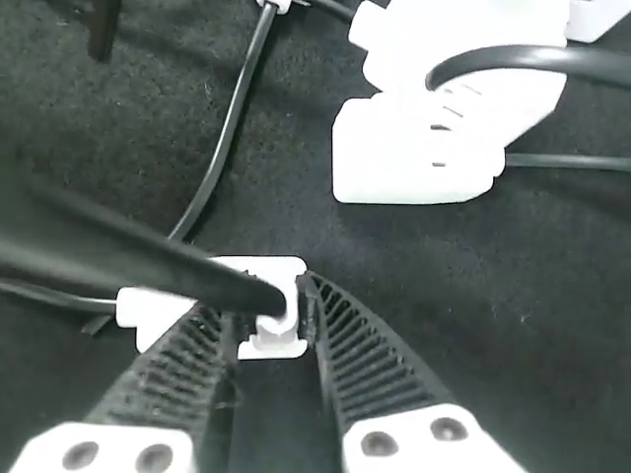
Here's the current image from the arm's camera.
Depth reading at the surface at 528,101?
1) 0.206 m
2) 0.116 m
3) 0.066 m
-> 2
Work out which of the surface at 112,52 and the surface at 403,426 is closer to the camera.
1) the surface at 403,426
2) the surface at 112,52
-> 1
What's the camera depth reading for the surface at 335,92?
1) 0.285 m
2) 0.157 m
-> 2
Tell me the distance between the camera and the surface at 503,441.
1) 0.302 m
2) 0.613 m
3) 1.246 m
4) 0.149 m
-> 4
